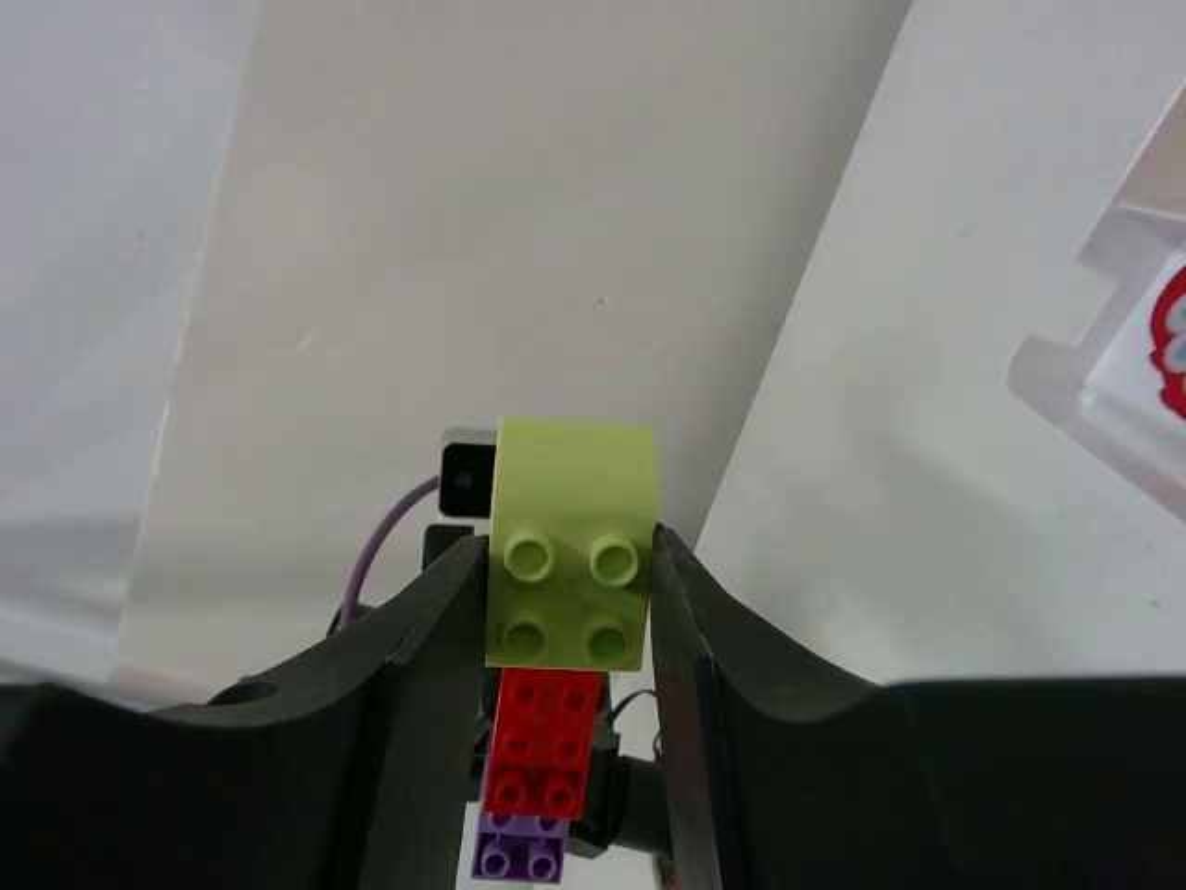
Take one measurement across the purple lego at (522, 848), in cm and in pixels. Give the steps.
True span ≈ 2.9 cm
Edges: (478, 845), (561, 852)
Span in pixels = √((561 − 478)² + (852 − 845)²) = 83 px
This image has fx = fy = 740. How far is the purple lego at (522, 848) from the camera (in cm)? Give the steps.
Depth = focal length × true span / span in pixels = 740 × 2.9 / 83 = 25.9 cm
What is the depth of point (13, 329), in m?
0.747
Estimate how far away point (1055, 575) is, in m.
0.294
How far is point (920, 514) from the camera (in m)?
0.398
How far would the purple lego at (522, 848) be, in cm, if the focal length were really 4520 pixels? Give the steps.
Depth = focal length × true span / span in pixels = 4520 × 2.9 / 83 = 157.9 cm
